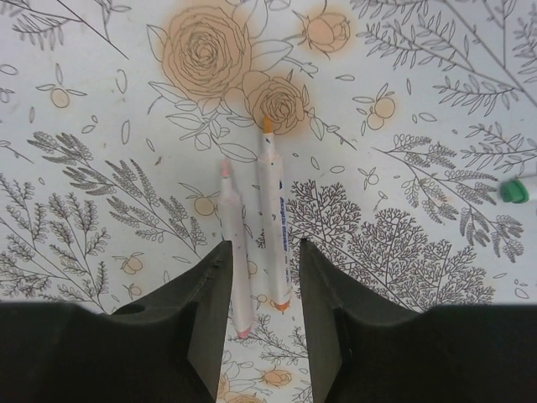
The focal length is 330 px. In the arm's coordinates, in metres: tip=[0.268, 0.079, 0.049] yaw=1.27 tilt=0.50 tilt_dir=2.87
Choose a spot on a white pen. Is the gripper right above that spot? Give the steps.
White pen: at (271, 165)
Spot straight below the gripper: (267, 219)
Offset right in the image ≈ 0.003 m
Offset up in the image ≈ 0.031 m
Image right, in the arm's axes = (cos(yaw), sin(yaw)) = (cos(1.27), sin(1.27)) = (0.296, 0.955)
Image up, in the arm's axes = (-sin(yaw), cos(yaw)) = (-0.955, 0.296)
Move = offset right * image right + offset up * image up = 0.003 * (0.296, 0.955) + 0.031 * (-0.955, 0.296) = (-0.029, 0.012) m
Target = tip + move = (0.268, 0.079) + (-0.029, 0.012) = (0.239, 0.091) m
Length of the move = sqrt((-0.029)^2 + 0.012^2) = 0.031 m
Lined up (within 0.02 m)? 0.031 >= 0.02, so no
